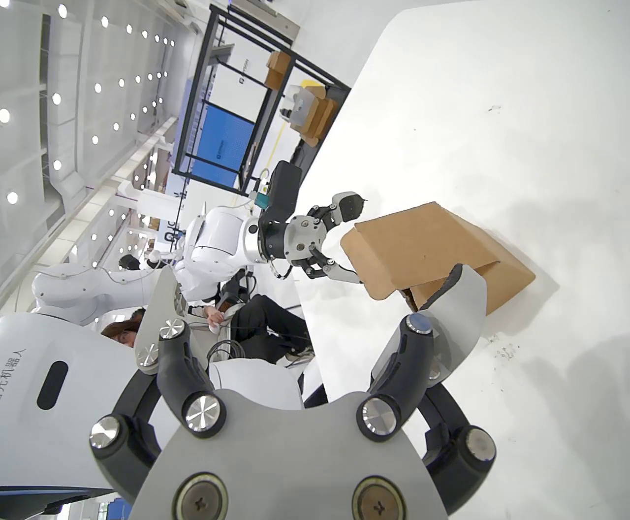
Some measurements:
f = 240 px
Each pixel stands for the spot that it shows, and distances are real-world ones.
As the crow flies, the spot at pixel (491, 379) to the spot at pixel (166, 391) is 27.3 cm.
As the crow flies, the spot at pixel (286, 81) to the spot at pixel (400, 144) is 101.5 cm.
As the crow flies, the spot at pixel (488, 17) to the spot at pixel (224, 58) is 270.4 cm.
